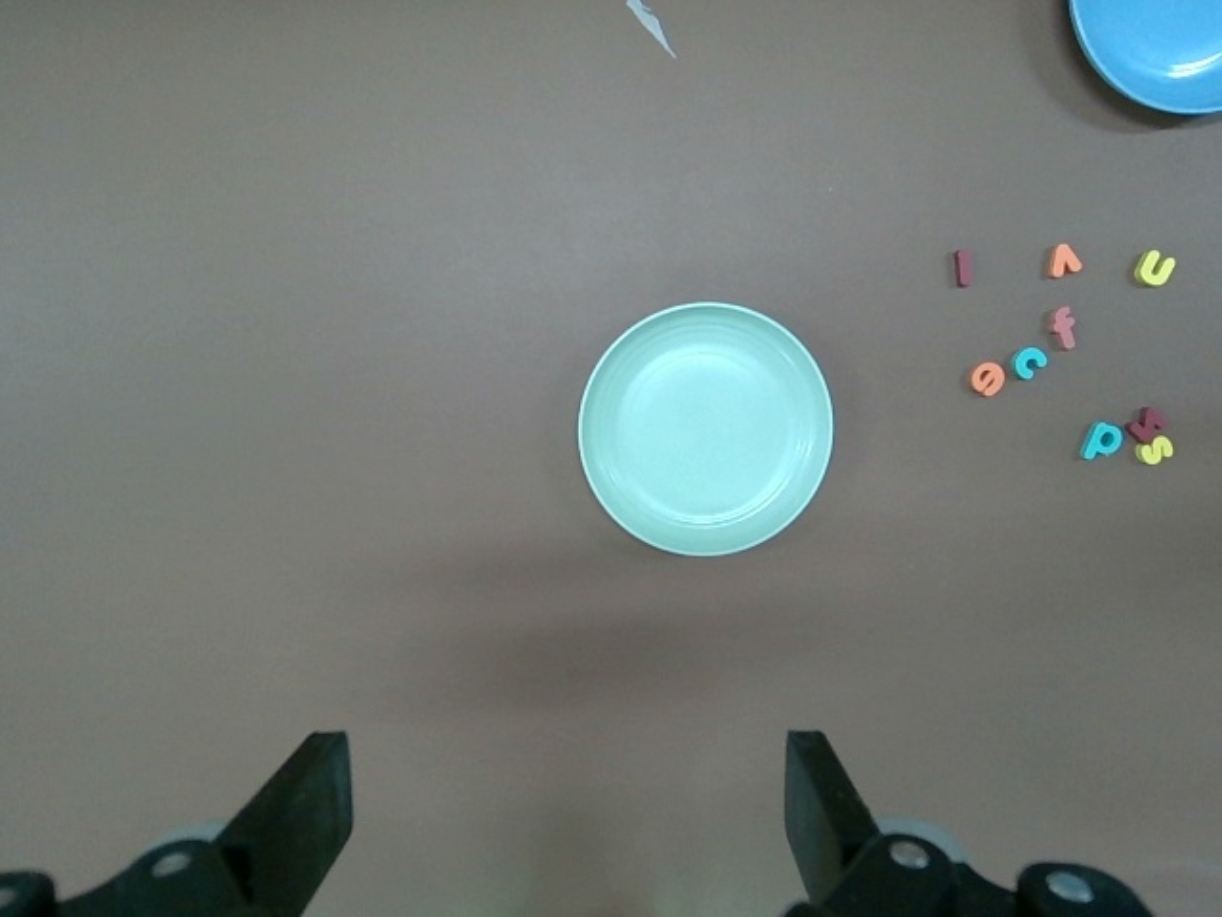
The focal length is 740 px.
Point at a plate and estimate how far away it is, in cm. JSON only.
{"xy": [707, 405], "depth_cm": 58.7}
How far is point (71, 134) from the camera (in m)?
0.564
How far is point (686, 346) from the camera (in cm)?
57.8
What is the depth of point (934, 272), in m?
0.579
